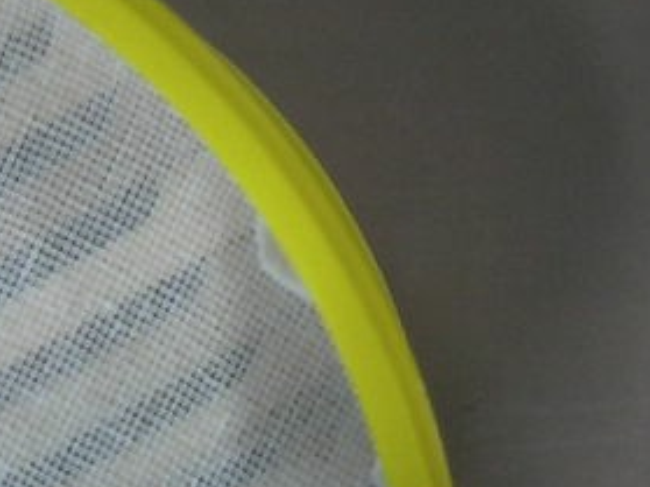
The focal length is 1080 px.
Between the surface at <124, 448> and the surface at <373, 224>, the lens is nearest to the surface at <124, 448>.
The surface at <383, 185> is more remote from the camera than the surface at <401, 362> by 0.114m.
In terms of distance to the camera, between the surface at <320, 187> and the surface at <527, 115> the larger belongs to the surface at <527, 115>.
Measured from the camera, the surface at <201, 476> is 0.168m away.
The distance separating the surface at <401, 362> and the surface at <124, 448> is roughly 0.055m.
